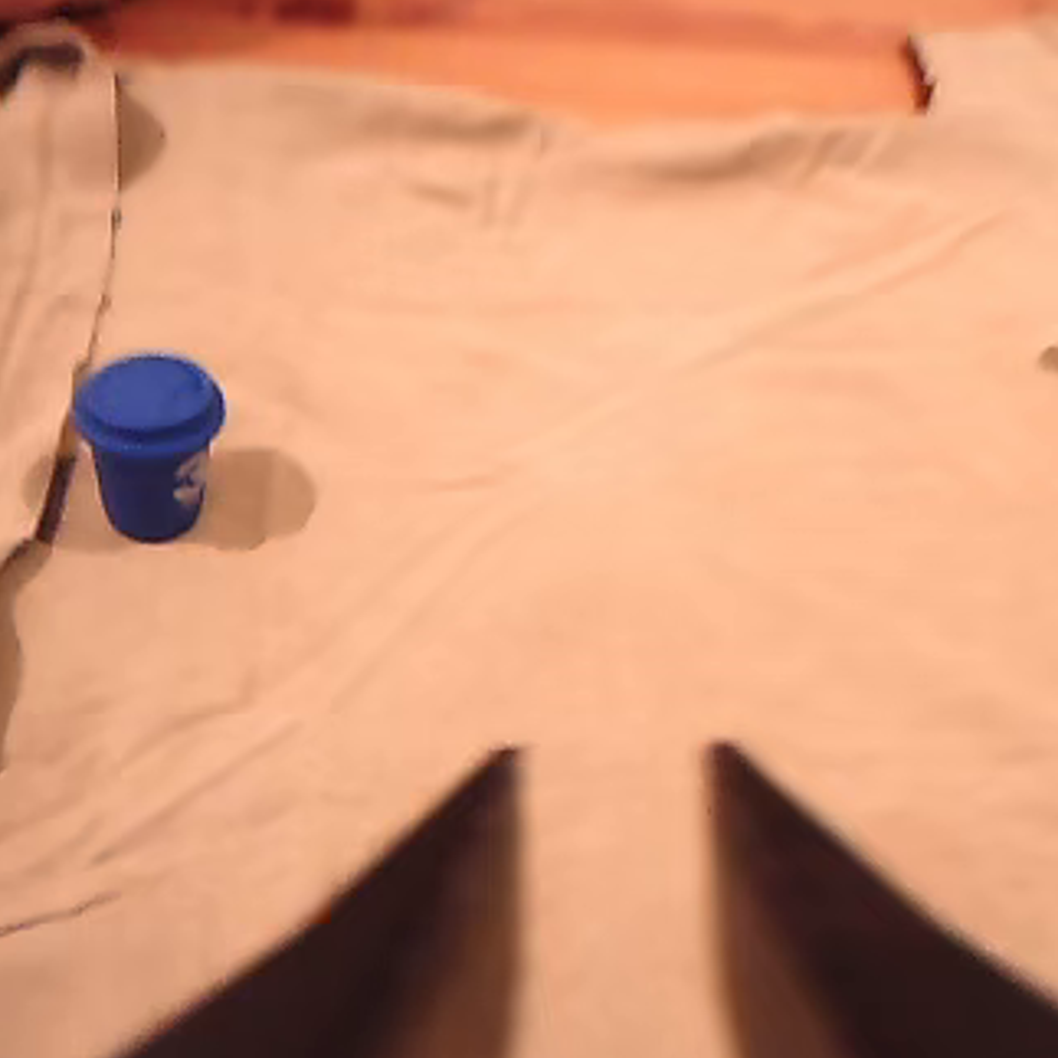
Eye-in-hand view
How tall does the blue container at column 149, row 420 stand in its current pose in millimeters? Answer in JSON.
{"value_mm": 43}
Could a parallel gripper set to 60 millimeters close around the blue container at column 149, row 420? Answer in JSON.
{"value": true}
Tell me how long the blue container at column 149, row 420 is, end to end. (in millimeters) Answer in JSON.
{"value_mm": 46}
